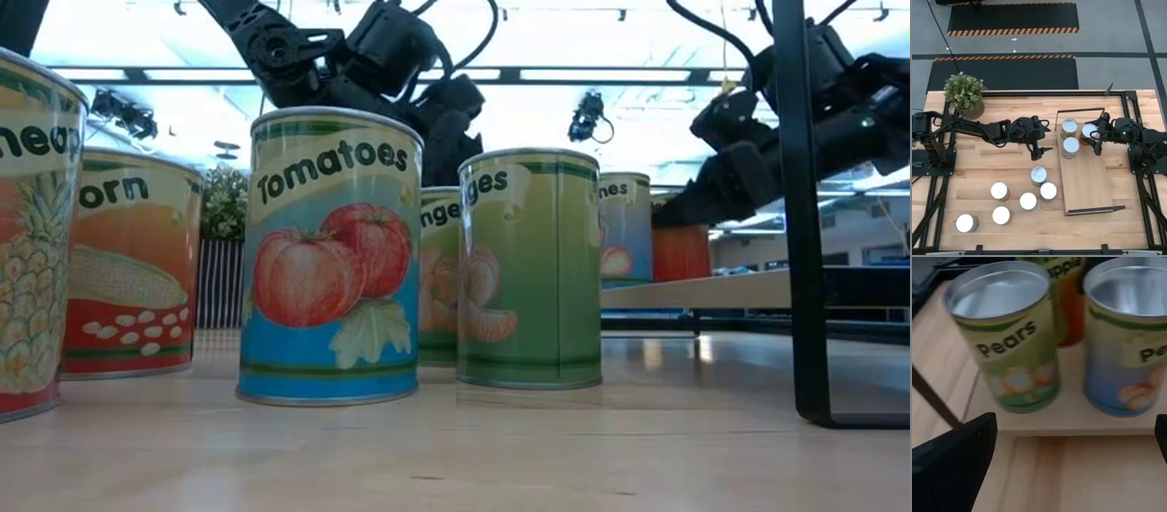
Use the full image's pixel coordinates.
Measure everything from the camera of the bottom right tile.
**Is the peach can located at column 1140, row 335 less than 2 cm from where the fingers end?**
Nope.

